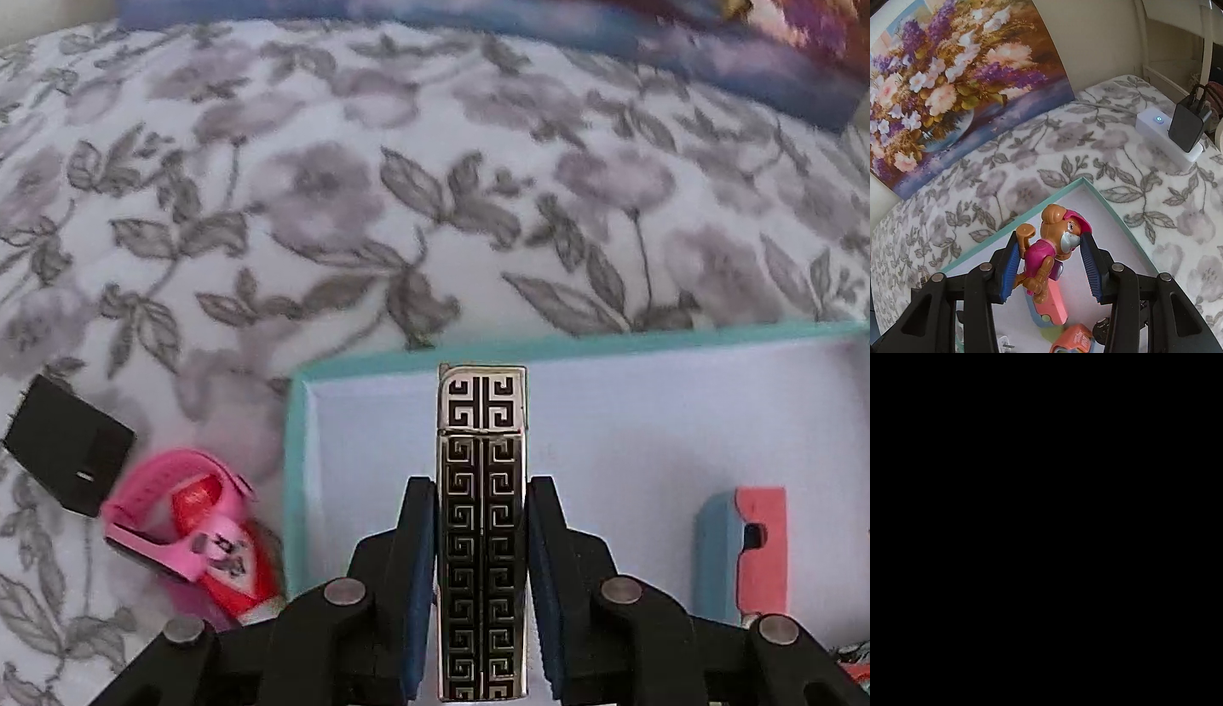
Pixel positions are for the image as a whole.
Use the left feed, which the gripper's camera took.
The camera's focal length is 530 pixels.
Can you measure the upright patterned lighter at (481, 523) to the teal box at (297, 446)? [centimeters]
The teal box at (297, 446) lies at a distance from the upright patterned lighter at (481, 523) of about 8.6 centimeters.
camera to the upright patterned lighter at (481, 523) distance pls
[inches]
The z-distance from the camera to the upright patterned lighter at (481, 523) is 4.5 inches.
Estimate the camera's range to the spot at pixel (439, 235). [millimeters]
The spot at pixel (439, 235) appears at a camera distance of 244 millimeters.
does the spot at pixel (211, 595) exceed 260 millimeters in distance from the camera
No
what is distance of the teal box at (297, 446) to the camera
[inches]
The estimated depth of the teal box at (297, 446) from the camera is 7.0 inches.
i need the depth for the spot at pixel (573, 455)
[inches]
The spot at pixel (573, 455) has a depth from the camera of 8.0 inches.
